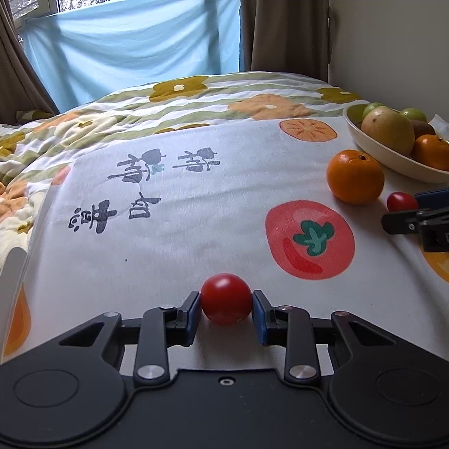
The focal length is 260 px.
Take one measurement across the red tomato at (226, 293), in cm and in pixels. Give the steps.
True span ≈ 3.1 cm
Opposite edges: (226, 273), (226, 325)
Apparent span = 325 - 273 = 52 px
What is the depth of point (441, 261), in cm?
18.0
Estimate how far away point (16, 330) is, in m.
0.144
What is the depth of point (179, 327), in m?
0.104
